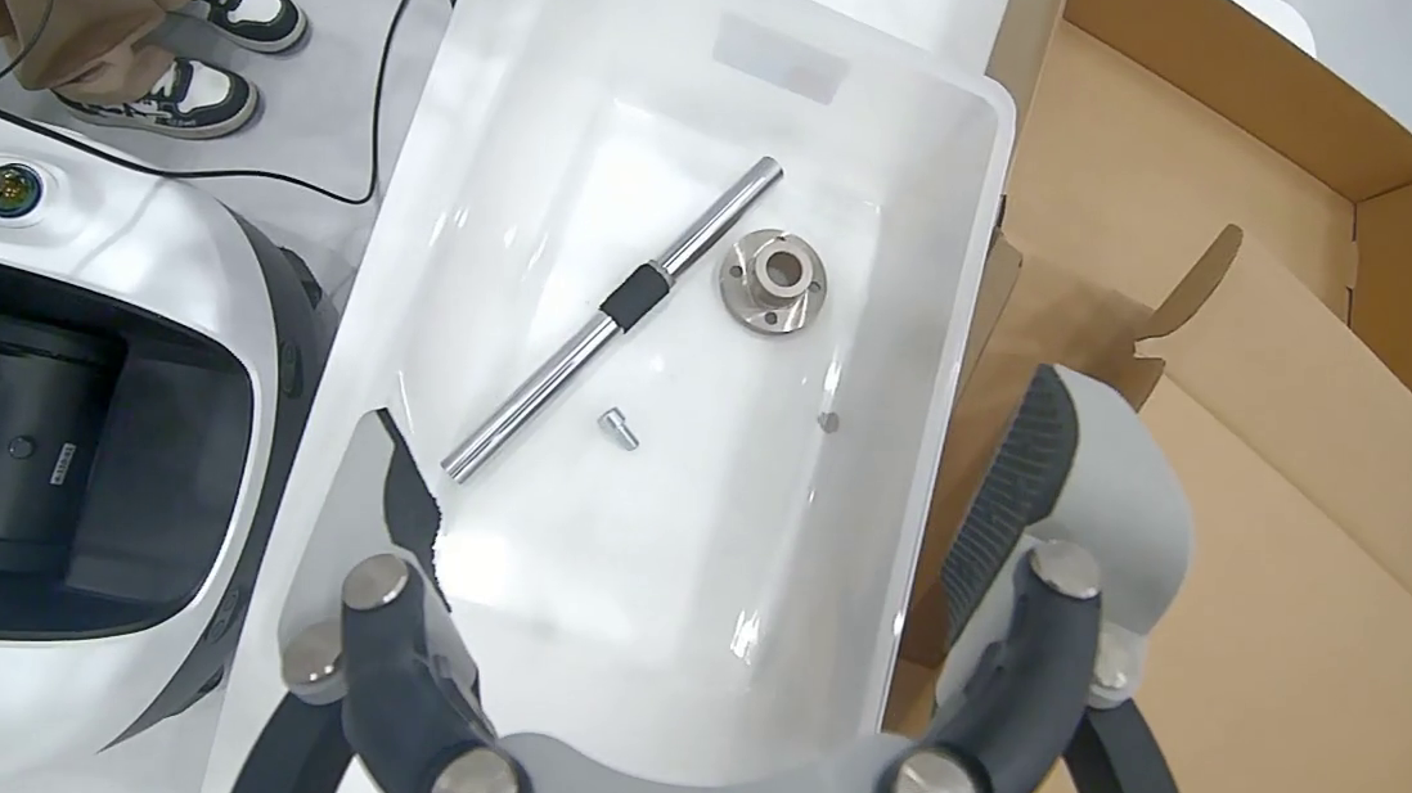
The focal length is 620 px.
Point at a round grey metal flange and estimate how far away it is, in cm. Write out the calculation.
Location: (770, 275)
Endpoints: (729, 250), (817, 312)
Span in the image = √((817 − 729)² + (312 − 250)²) = 108 px
True span ≈ 5.7 cm
Depth = focal length × true span / span in the image = 620 × 5.7 / 108 = 32.7 cm
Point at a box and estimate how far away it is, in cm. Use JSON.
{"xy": [1233, 242], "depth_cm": 23.5}
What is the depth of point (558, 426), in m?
0.297
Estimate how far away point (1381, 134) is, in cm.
37.7
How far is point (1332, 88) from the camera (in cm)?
36.6
